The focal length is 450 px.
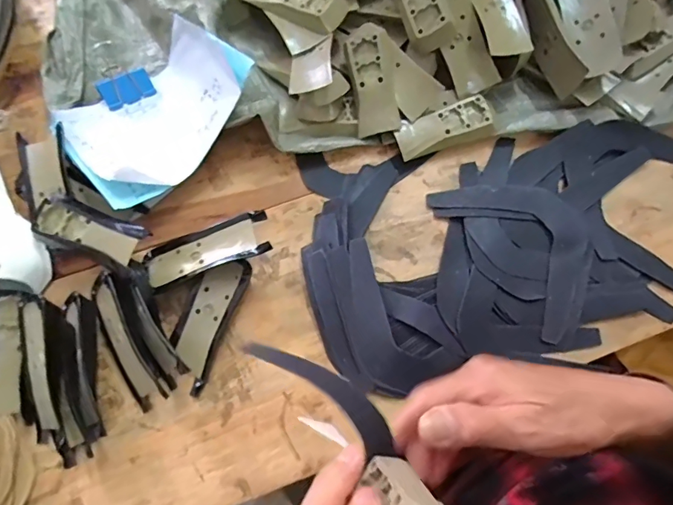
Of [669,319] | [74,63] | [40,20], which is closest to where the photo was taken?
[669,319]

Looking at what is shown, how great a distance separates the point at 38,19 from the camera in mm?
506

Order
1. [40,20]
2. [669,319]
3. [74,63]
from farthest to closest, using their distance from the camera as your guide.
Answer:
[40,20]
[74,63]
[669,319]

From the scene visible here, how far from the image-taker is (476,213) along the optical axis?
0.425m

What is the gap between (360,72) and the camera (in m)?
0.442

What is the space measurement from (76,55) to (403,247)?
1.265 ft

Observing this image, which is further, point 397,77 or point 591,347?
point 397,77

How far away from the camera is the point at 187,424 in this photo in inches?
14.65

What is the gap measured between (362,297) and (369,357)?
51 millimetres

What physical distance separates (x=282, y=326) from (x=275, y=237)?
8.6cm

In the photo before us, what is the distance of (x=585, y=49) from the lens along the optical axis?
428 mm

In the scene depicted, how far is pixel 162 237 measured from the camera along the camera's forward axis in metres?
0.421

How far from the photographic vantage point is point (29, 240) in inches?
15.51

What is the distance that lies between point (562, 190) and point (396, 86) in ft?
0.626

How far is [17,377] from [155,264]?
138 millimetres

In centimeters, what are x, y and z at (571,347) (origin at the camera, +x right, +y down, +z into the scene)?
(20.6, 8.3, 39.2)

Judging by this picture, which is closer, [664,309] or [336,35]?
[664,309]

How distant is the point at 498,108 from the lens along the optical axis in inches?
18.04

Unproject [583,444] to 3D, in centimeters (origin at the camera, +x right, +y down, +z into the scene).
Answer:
(13.1, 10.2, 23.9)

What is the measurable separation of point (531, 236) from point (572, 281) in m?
0.054

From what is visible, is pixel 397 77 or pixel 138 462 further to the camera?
pixel 397 77

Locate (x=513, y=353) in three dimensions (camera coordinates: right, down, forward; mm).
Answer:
(152, 87, 385)

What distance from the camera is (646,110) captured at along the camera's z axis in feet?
1.454
